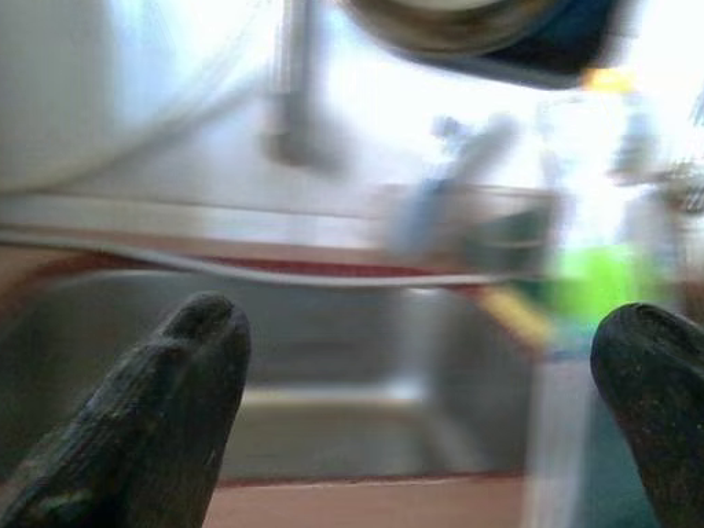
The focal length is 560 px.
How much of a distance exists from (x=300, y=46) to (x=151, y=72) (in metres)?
0.150

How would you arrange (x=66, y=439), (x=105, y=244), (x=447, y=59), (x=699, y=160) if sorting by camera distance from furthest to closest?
(x=699, y=160), (x=447, y=59), (x=105, y=244), (x=66, y=439)

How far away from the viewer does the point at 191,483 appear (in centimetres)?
7.6

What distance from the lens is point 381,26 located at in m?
0.556

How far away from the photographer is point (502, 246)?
54.9 centimetres

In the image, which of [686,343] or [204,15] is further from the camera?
[204,15]

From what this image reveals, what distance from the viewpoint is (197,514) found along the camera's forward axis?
8.0 cm

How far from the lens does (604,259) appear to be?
0.562 feet

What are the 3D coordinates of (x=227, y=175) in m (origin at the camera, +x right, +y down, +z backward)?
(-0.133, -0.095, -0.604)

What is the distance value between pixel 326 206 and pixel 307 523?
44.5 centimetres

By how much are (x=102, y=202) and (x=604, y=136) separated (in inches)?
20.73

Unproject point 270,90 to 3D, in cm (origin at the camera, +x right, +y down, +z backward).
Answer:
(-8.4, -18.0, -58.5)

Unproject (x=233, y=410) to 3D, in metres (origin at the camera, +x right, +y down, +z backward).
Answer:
(-0.020, 0.025, -0.095)

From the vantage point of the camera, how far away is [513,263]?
1.830 ft

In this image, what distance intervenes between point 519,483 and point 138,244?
1.474 feet

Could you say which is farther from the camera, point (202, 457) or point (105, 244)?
point (105, 244)

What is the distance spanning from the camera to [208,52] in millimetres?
568

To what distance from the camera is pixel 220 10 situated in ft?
1.841

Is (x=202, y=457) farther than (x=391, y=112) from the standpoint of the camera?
No

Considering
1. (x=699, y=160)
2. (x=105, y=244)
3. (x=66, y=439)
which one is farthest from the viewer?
(x=699, y=160)

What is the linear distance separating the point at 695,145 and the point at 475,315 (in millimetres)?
379

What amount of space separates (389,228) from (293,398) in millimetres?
207

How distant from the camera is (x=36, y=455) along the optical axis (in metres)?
0.062
